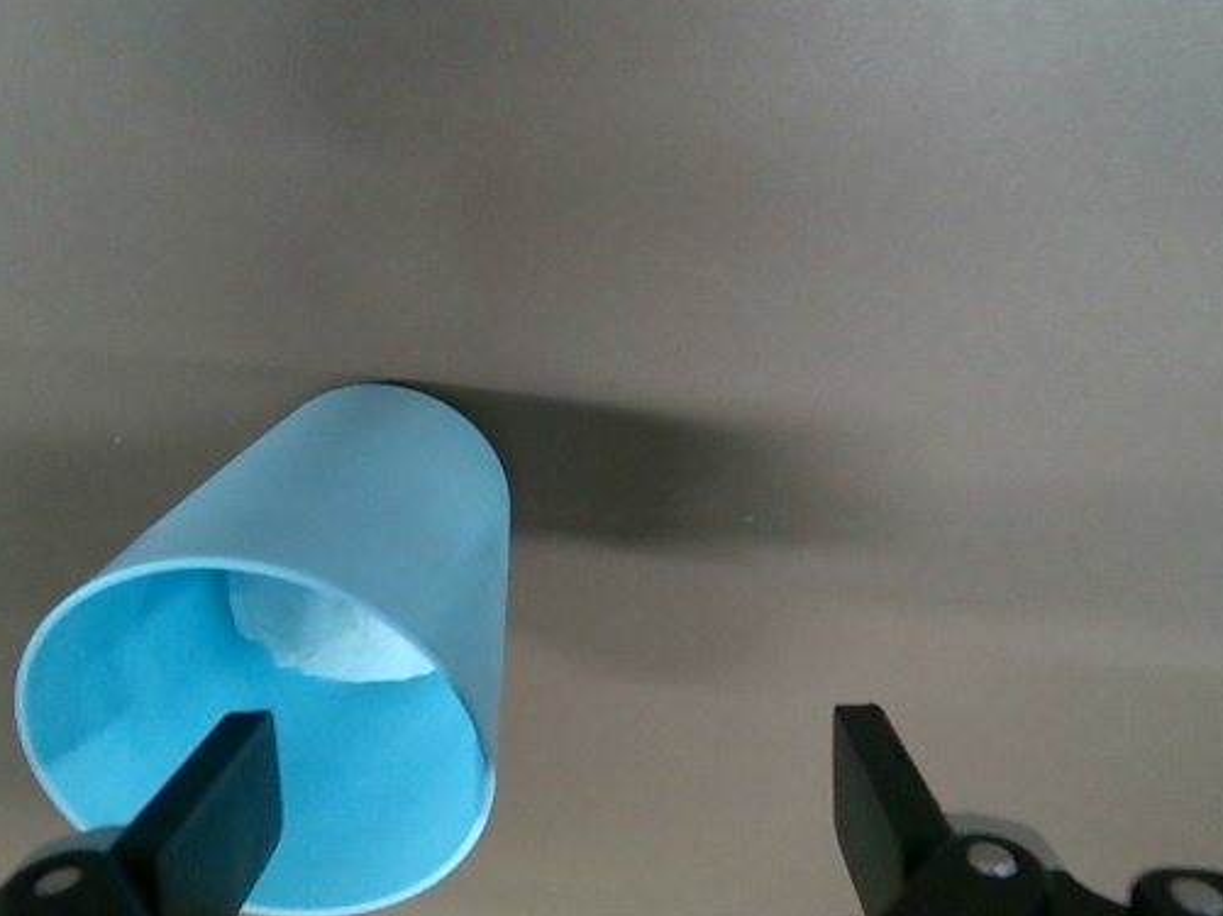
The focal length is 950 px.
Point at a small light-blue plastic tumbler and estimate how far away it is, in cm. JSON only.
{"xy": [325, 589], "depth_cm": 13.8}
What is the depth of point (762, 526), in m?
0.221
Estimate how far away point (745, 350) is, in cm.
20.3
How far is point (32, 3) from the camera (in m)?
0.181
